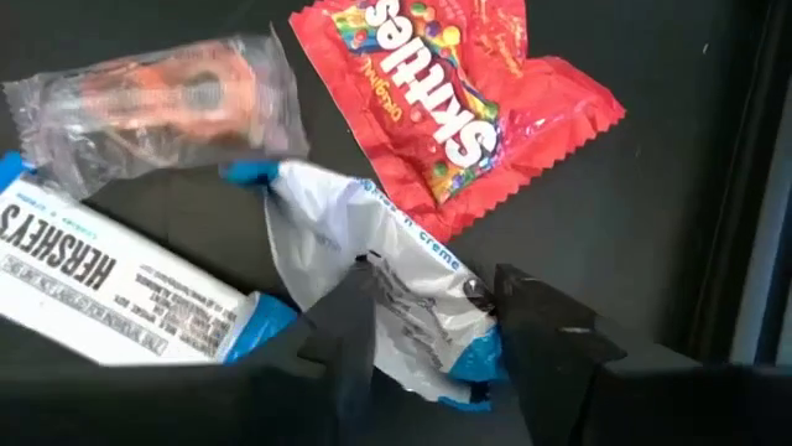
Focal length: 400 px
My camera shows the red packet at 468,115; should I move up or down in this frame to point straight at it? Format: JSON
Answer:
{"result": "up"}
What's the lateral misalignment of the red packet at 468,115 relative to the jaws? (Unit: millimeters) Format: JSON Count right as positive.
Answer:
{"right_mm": 9}
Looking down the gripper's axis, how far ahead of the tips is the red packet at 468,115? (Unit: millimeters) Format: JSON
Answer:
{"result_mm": 15}
